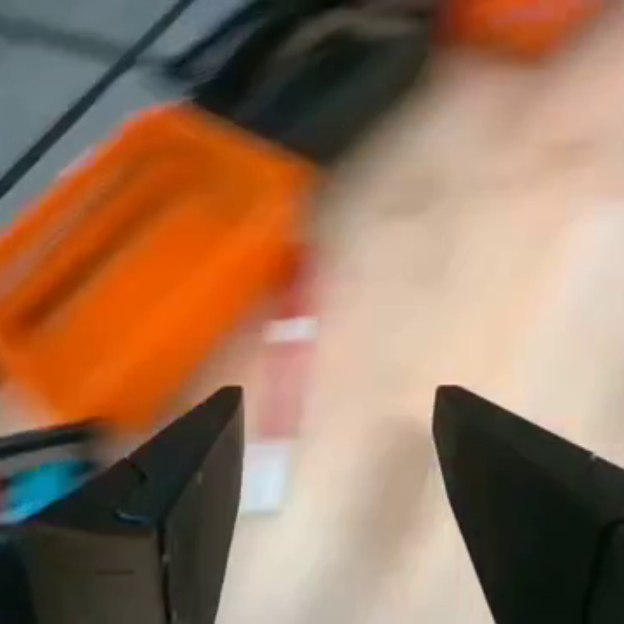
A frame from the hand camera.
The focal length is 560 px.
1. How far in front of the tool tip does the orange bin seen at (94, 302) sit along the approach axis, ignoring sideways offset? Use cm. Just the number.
19.5
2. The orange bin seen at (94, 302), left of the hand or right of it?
left
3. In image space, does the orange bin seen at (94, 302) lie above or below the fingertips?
above
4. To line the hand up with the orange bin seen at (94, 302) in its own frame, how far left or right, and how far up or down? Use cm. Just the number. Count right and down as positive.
-12.0, 4.2
